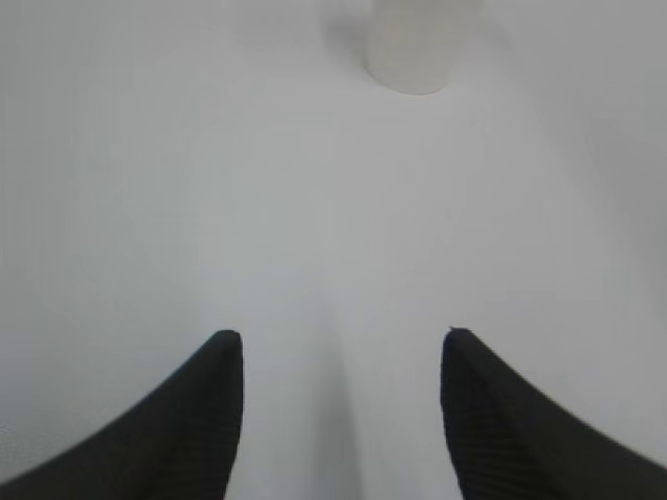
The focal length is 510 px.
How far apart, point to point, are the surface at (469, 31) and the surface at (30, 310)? Around 25.2 centimetres.
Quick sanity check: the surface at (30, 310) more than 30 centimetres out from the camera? No.
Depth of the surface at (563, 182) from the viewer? Around 27.7 centimetres.
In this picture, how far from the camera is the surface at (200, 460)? Around 8.9 centimetres.
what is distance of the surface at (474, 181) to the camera Around 26.6 centimetres.
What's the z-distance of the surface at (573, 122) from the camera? Around 31.4 centimetres.
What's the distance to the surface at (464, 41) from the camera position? Around 29.0 centimetres.
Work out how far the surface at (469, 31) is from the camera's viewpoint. Around 28.6 centimetres.
